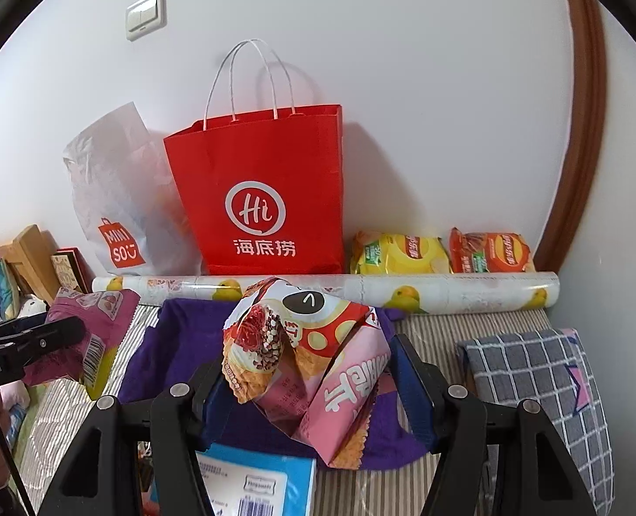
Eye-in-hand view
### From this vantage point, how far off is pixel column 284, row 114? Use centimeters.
36.8 cm

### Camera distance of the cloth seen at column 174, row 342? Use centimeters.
35.0 cm

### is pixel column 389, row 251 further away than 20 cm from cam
yes

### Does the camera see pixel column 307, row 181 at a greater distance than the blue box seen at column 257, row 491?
yes

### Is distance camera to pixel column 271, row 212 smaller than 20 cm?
no

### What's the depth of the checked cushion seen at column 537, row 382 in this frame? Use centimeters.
23.4 cm

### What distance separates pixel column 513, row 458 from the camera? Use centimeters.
4.4 cm

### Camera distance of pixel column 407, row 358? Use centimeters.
8.8 cm

